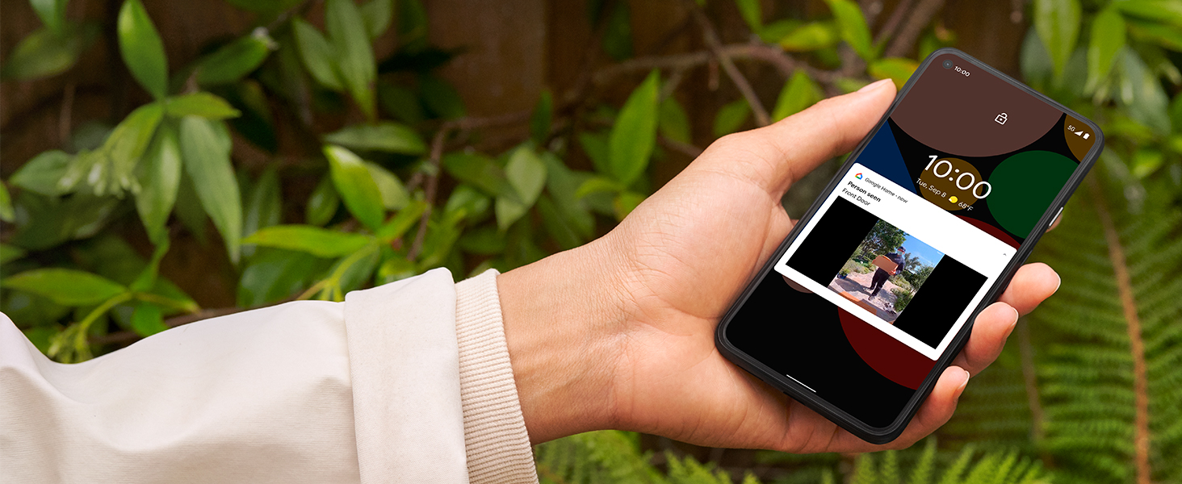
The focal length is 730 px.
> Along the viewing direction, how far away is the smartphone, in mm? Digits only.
284
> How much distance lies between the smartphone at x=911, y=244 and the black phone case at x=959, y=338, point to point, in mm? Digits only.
39
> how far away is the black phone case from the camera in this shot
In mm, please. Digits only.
277
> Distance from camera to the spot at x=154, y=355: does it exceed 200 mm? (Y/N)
Y
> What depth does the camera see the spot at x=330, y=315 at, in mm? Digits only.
265
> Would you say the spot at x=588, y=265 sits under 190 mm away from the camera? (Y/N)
N
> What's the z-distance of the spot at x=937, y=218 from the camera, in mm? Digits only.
285
